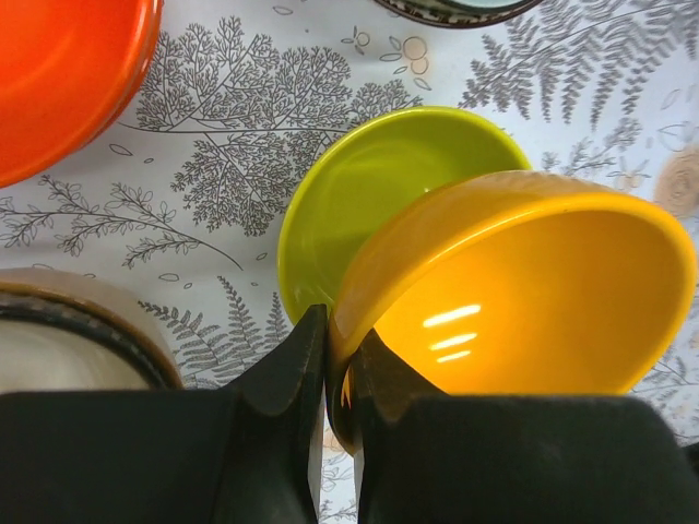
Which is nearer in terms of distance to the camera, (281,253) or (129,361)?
(129,361)

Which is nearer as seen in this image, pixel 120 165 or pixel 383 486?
pixel 383 486

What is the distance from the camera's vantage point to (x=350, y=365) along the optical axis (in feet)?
0.35

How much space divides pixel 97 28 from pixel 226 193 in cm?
9.1

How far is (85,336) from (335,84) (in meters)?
0.14

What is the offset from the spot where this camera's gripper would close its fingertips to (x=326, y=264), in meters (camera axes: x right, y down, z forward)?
(-0.006, -0.019, 0.055)

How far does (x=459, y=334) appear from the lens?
173mm

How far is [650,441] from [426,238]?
7.1cm

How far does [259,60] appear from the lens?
0.18 m

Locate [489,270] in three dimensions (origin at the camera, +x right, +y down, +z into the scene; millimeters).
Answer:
(56, 2, 162)

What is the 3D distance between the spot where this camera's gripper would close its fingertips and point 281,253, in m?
0.03

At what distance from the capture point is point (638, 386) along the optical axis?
31.8 cm

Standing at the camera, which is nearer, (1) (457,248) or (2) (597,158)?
(1) (457,248)

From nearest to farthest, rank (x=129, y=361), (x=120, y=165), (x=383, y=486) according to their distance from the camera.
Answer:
1. (x=383, y=486)
2. (x=129, y=361)
3. (x=120, y=165)

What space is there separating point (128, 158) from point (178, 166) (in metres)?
0.02

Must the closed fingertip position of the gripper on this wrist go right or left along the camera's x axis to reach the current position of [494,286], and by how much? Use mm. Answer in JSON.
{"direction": "right", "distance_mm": 60}

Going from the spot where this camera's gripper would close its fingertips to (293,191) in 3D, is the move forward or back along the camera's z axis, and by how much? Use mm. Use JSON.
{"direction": "forward", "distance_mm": 51}

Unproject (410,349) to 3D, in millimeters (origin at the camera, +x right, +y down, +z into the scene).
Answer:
(28, 34, 174)

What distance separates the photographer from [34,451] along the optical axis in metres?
0.03

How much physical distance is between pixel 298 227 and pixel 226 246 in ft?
0.15

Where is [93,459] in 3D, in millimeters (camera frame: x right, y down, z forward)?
(-18, 14, 31)

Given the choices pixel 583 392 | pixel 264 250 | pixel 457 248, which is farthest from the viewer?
pixel 264 250

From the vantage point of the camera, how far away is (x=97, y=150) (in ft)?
0.57

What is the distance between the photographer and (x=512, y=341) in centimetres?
16.7

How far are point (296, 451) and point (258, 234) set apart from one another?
0.483 feet

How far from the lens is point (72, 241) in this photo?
183mm

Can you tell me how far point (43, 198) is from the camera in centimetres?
17.5
